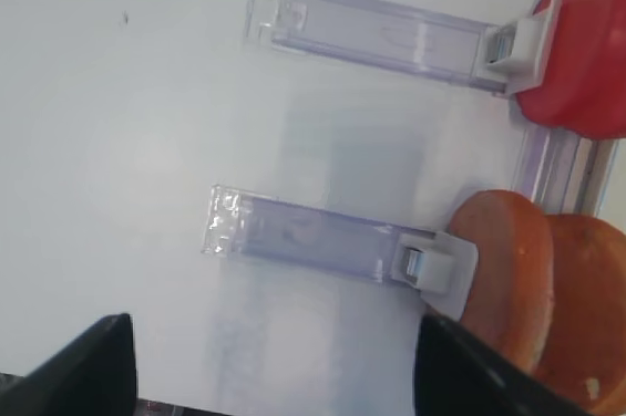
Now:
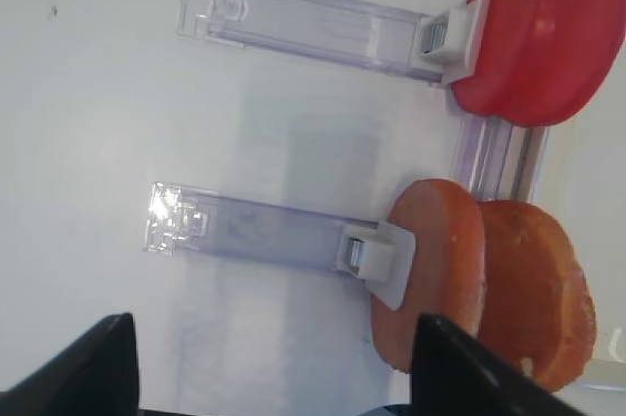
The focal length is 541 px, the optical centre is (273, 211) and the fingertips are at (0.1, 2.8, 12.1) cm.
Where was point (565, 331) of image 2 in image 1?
out of view
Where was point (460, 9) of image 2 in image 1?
[529, 18]
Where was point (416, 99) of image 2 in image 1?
[476, 108]
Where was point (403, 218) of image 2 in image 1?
[464, 229]
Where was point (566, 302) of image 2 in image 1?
out of view
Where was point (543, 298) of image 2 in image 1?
[612, 316]
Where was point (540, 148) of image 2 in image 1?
[607, 163]
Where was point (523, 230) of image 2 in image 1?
[592, 245]
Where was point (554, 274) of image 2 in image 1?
[623, 292]
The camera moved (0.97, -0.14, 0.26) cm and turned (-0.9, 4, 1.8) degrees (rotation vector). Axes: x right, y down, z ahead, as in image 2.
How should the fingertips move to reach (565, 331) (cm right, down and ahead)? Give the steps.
Match in image 1: out of view, so can't triangulate
Depth ≈ 22.4 cm
Right of the camera = (x - centre x) * depth / focal length = (565 - 273) * 22.4 / 541 = 12.1 cm
Down from the camera = (y - centre y) * depth / focal length = (331 - 211) * 22.4 / 541 = 5.0 cm
From the fingertips = (right, down, depth) - fingertips = (12.1, 5.0, 22.4) - (0.1, 2.8, 12.1) = (12.0, 2.2, 10.3) cm
Would closing now pinch that exact spot? no
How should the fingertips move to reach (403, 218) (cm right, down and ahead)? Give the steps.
Match in image 1: (464, 229)
Lens distortion: small, but the parallax is too slight for a reliable depth
Depth ≈ 27.2 cm
Right of the camera = (x - centre x) * depth / focal length = (403 - 273) * 27.2 / 541 = 6.5 cm
Down from the camera = (y - centre y) * depth / focal length = (218 - 211) * 27.2 / 541 = 0.4 cm
From the fingertips = (right, down, depth) - fingertips = (6.5, 0.4, 27.2) - (0.1, 2.8, 12.1) = (6.4, -2.4, 15.1) cm
Would closing now pinch that exact spot? no
